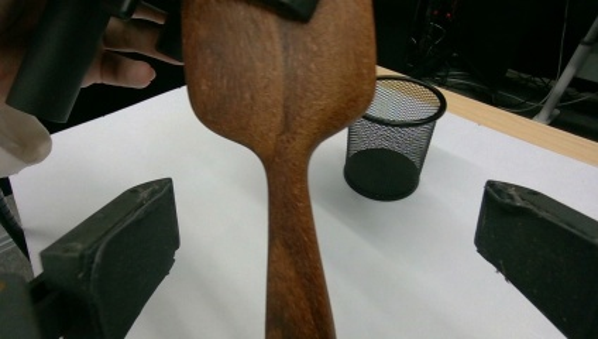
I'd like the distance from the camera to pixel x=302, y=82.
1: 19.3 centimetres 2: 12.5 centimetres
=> 2
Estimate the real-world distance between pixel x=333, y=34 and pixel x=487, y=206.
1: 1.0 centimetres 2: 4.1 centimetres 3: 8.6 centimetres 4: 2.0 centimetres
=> 3
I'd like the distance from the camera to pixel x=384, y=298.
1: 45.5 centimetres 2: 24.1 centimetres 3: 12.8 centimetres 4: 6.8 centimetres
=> 2
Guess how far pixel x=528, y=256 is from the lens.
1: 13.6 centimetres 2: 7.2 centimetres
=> 2
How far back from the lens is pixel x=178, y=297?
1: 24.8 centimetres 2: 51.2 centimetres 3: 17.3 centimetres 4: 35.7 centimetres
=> 1
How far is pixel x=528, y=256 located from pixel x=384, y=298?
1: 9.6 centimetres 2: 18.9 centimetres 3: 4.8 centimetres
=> 2
